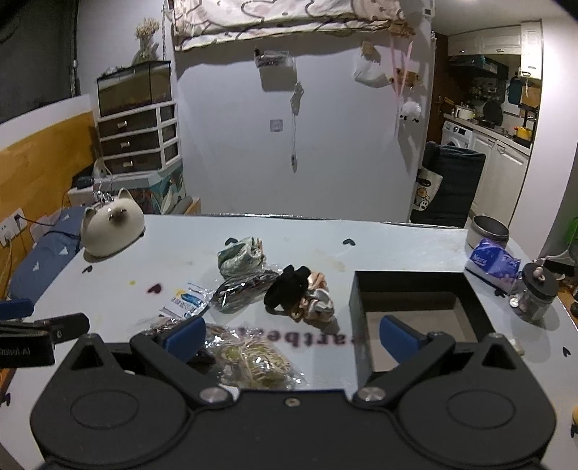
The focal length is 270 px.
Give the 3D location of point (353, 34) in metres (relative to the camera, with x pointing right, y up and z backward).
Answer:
(0.241, 0.890, -0.820)

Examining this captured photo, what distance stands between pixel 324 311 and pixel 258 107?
1.00 meters

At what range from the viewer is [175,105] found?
1.03 metres

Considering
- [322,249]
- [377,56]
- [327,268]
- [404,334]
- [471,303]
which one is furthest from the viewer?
[377,56]

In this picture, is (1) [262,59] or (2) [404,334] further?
(1) [262,59]

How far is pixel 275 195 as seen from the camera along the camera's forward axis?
129.1cm

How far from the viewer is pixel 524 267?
386 mm

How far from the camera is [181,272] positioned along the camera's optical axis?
1.626 ft

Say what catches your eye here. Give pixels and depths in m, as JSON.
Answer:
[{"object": "silvery foil pack", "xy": [242, 289], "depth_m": 0.434}, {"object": "rolled green-white cloth", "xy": [240, 256], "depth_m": 0.468}, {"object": "purple tissue pack", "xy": [493, 266], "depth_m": 0.448}, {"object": "cream cat-shaped plush", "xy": [110, 226], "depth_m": 0.507}, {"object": "open black box", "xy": [415, 311], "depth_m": 0.416}, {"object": "metal tin", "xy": [488, 231], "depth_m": 0.516}]

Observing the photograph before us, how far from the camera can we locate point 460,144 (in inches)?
88.96

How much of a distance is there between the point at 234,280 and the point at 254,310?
6.4cm

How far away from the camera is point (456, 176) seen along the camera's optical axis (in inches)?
46.67

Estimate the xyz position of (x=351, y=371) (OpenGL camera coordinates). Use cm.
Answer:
(7.7, -16.3, -33.6)

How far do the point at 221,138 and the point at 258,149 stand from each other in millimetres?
183

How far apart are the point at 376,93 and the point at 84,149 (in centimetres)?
147.9

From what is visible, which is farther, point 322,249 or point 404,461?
point 322,249

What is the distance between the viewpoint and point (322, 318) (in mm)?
395

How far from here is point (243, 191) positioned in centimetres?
129.1
